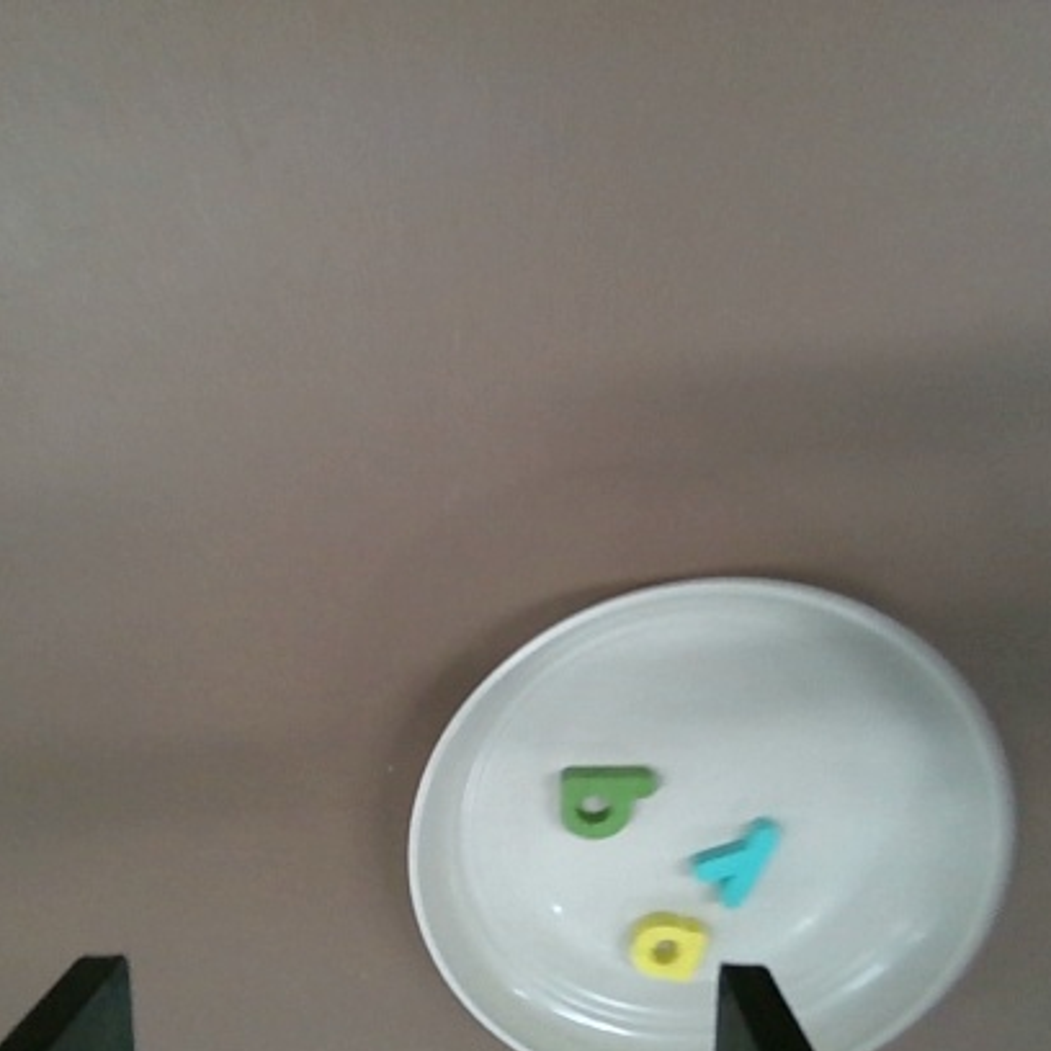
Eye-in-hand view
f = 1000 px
the green letter at [604, 802] measured width - 26 millimeters.
the yellow letter at [668, 949] / the plate at [877, 671] distance - 128 millimeters.
the yellow letter at [668, 949] width, estimated - 28 millimeters.
